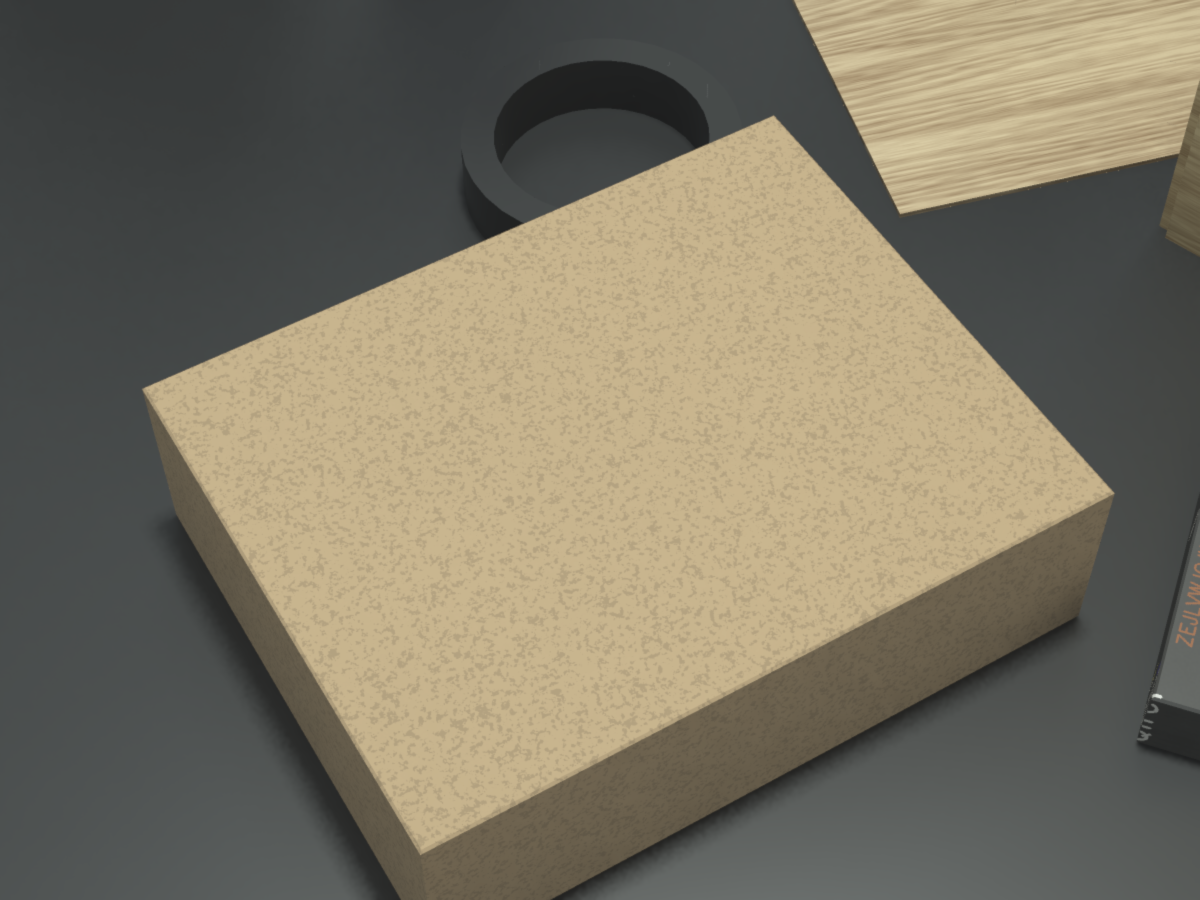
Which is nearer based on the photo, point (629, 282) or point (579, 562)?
point (579, 562)

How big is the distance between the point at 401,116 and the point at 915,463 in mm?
276

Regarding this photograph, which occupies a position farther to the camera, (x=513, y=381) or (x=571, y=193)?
(x=571, y=193)

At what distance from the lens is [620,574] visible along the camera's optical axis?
0.631m

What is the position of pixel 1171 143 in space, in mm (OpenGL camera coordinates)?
(208, 111, -820)

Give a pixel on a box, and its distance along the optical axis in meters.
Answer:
[621,516], 0.643 meters

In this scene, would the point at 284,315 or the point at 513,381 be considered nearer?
the point at 513,381

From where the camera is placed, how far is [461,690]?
609 mm

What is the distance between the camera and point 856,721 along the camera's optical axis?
666 mm

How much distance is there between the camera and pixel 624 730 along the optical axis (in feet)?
1.971

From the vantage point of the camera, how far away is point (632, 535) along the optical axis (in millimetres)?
639

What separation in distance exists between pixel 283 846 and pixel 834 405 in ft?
0.676

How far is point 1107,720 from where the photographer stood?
677mm

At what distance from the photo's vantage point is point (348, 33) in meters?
0.862

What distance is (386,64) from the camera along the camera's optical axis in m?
0.851

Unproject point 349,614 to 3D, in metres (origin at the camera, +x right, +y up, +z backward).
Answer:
(-0.069, -0.045, -0.624)

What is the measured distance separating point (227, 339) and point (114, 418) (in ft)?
0.158

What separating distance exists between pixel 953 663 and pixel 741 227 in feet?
0.497
